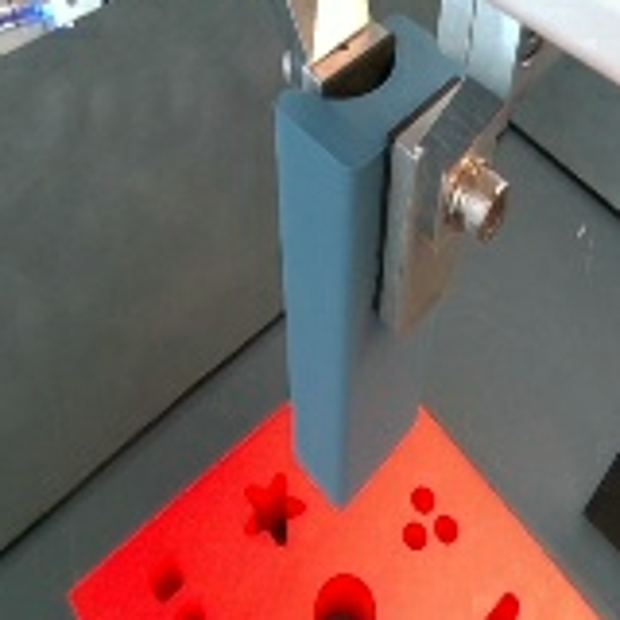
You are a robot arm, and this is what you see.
Prompt: What's the z-distance of point [618, 195] from the camera?
Response: Close to 58.3 cm.

Prompt: How much is the distance from the star cutout seen at [265, 501] to point [83, 482]?
Response: That's roughly 14.1 cm.

Prompt: What depth does the camera see the star cutout seen at [265, 501] at?
Response: Estimated at 38.1 cm.

Prompt: Depth estimate for point [559, 246], please.
Response: The depth is 56.0 cm.

Prompt: Point [110, 432]: less than 56 cm from camera?
Response: yes

Prompt: What's the depth to point [83, 482]?
Response: Point [83, 482] sits about 43.0 cm away.

Prompt: Which lies at the greater depth: point [98, 501] or point [339, 486]?
Response: Point [98, 501] is the farther one.

Prompt: What depth does the camera see point [149, 172] at?
Response: Point [149, 172] sits about 39.0 cm away.

